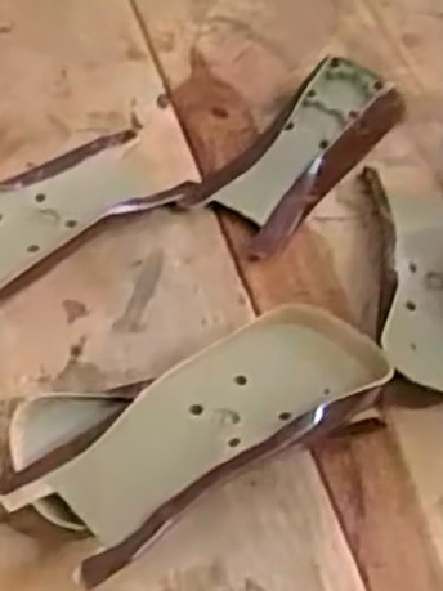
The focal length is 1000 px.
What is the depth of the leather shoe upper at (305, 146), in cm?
42.1
